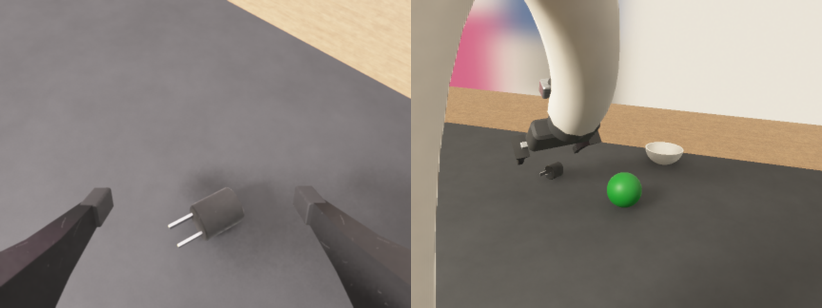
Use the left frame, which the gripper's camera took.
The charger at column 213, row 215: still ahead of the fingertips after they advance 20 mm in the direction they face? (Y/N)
N.
